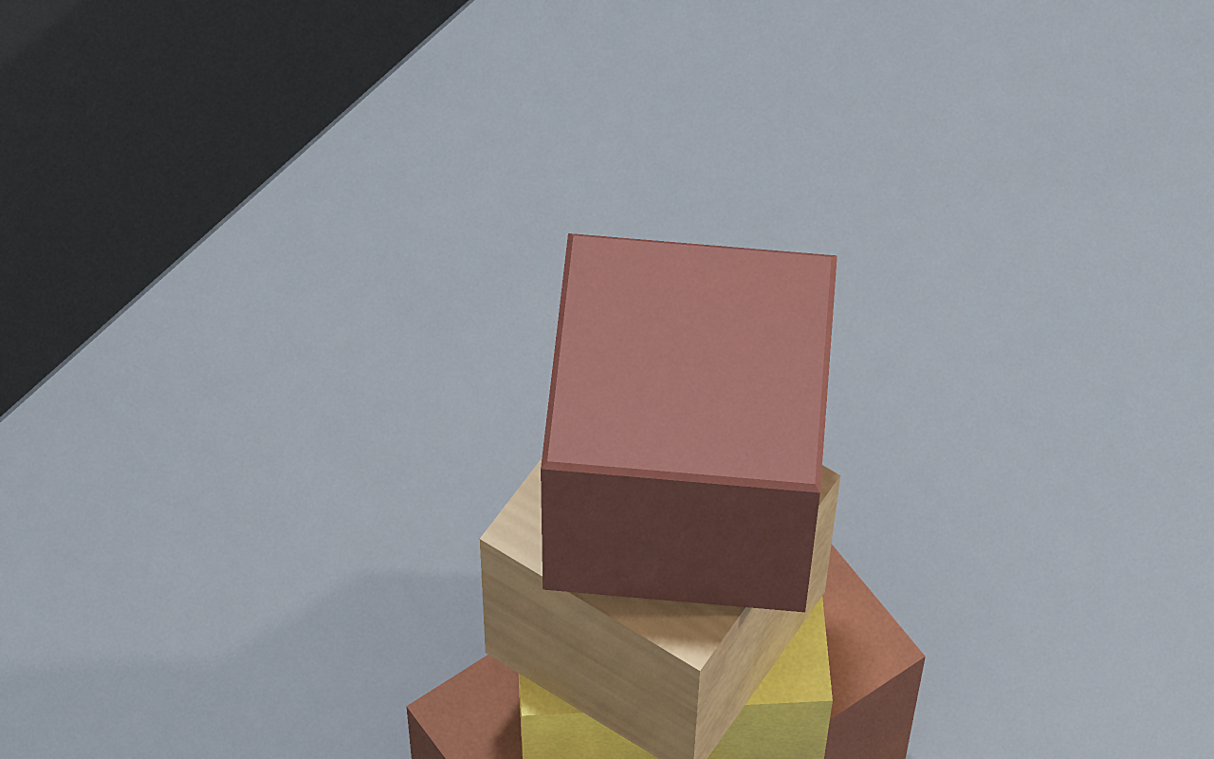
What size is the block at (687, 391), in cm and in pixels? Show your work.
Physical span ≈ 5.7 cm
Edge pixels: (670, 600), (700, 244)
Span in pixels = √((700 - 670)² + (600 - 244)²) = 357 px
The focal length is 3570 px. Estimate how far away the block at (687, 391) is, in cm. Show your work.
Distance = focal length · physical span / span in pixels = 3570 · 5.7 / 357 = 57.0 cm
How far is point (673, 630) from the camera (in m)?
0.562
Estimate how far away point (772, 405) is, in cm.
53.5
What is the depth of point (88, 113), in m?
0.894
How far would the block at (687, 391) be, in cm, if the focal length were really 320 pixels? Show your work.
Distance = focal length · physical span / span in pixels = 320 · 5.7 / 357 = 5.1 cm
